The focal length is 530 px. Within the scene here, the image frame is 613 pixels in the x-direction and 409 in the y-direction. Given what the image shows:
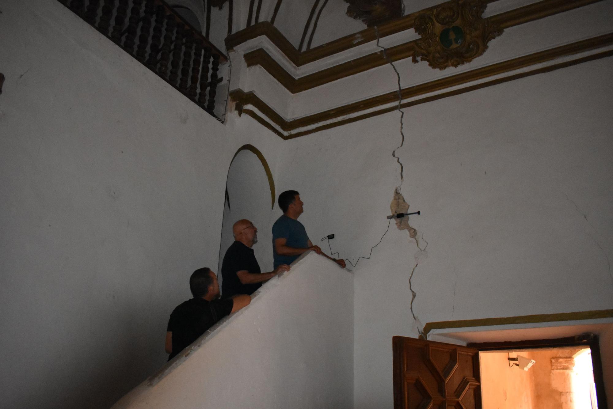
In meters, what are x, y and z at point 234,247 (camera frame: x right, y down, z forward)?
(-0.56, 0.33, 4.08)

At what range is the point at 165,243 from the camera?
4613mm

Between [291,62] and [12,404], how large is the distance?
4.64 metres

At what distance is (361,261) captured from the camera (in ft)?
17.3

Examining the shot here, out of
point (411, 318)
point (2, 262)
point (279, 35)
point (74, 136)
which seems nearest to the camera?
point (2, 262)

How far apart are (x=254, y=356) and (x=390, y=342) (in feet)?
5.76

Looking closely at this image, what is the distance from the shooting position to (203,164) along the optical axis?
5199 millimetres

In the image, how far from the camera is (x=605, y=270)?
4160 mm

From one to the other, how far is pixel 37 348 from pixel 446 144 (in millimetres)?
3967

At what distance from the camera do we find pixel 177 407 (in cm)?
279

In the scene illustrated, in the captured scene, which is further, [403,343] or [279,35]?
[279,35]

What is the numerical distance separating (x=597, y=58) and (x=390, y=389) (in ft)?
11.6

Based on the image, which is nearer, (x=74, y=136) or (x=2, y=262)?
(x=2, y=262)

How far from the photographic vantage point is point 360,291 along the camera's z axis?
5.15 meters

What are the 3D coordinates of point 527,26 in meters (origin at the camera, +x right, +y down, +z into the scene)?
(2.20, -1.78, 5.25)

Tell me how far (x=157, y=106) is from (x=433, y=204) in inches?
108

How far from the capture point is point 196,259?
4918 mm

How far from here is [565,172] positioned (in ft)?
15.1

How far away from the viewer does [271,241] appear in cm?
598

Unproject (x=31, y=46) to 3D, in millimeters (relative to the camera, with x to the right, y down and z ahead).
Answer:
(-1981, -1137, 3787)

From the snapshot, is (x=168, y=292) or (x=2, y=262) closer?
(x=2, y=262)

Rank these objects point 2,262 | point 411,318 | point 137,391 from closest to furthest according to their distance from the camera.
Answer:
1. point 137,391
2. point 2,262
3. point 411,318

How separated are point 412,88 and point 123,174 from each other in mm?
3132
